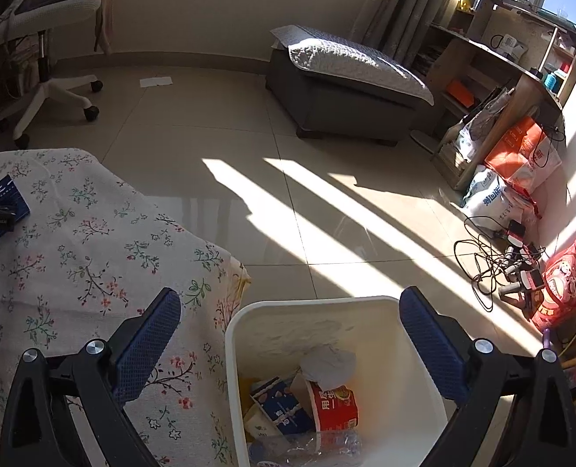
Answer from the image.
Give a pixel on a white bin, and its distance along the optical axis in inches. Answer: <404, 402>, 10.4 in
